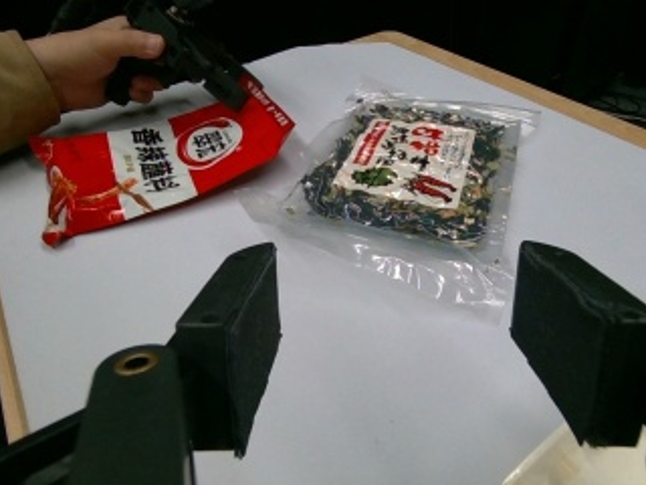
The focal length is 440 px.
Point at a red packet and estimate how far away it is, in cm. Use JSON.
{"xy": [122, 172], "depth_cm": 37.8}
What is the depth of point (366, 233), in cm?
30.6
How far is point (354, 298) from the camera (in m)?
0.287
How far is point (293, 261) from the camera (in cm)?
31.2
